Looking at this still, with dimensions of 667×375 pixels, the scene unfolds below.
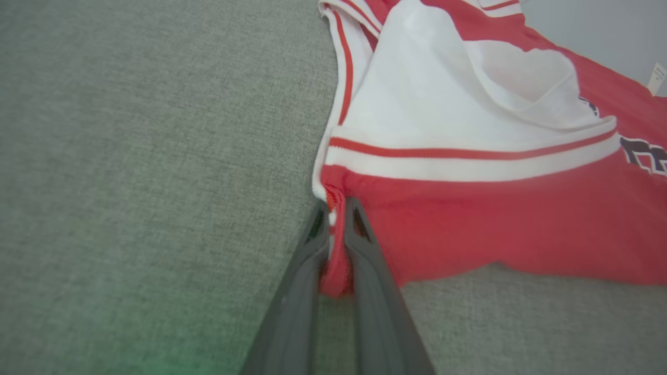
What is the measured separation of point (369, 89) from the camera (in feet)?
0.42

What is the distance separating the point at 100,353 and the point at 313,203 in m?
0.08

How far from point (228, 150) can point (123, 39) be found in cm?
8.0

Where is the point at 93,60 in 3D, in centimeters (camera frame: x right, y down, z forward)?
(-10.8, -6.1, 10.5)

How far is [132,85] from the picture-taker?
10.4 cm

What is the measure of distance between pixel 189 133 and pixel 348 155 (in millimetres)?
66

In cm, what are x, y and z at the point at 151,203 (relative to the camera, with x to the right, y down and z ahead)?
(-6.6, 0.2, 8.8)

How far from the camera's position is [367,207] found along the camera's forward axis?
103mm

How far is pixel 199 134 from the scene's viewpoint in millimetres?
102

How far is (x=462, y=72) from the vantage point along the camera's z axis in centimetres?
14.3

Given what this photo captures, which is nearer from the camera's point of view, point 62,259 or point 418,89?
point 62,259

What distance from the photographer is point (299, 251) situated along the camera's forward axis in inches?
3.07

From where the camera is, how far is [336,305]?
8.9cm

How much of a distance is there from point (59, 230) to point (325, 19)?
0.542 feet

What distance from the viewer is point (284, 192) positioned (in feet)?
0.33

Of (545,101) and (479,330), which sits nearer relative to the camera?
(479,330)
